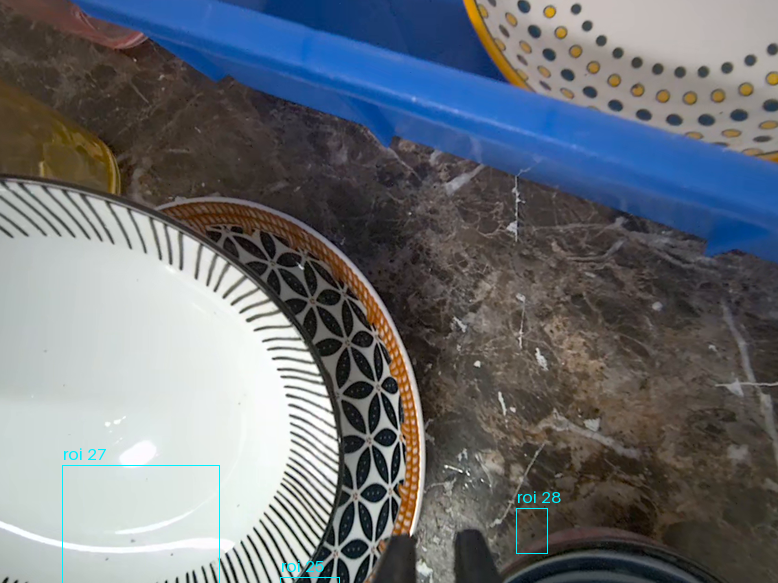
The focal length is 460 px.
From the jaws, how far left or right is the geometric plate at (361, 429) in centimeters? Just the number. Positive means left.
+3.3
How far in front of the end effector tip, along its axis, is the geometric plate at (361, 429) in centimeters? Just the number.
10.5
